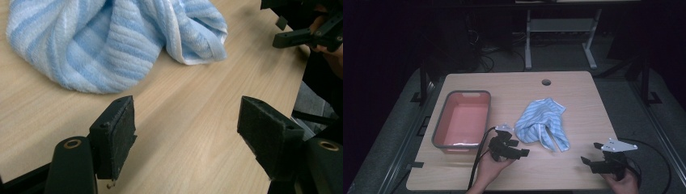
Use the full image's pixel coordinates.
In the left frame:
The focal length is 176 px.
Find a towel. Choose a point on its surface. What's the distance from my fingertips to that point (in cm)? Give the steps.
Where the fingertips would meet: at (186, 108), depth: about 11.4 cm
Towel: at (105, 36), depth: about 15.5 cm
Forward = object depth - fingertip depth = 15.5 - 11.4 = 4.1 cm
Right of the fingertips: about -6.8 cm
Down from the fingertips: about -6.1 cm
Total distance = sqrt(forward^2 + right^2 + down^2) = sqrt(4.1^2 + (-6.8)^2 + (-6.1)^2) = 10.0 cm
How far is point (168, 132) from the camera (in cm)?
16.1
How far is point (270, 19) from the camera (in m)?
0.35
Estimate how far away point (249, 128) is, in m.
0.09
